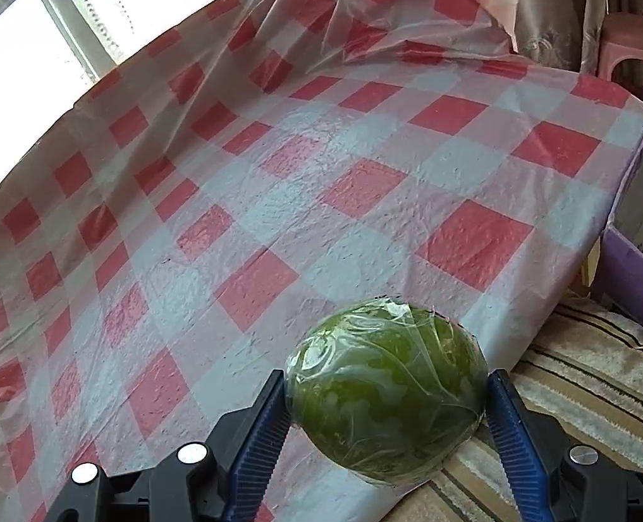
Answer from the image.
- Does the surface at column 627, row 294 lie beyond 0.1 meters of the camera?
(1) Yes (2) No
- 1
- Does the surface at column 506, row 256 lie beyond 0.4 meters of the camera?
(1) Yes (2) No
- 2
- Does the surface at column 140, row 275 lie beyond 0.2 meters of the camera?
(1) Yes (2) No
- 1
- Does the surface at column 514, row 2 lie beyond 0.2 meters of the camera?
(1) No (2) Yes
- 2
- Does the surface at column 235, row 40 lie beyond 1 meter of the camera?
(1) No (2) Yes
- 1
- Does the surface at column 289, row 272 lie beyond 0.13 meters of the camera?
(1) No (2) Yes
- 2
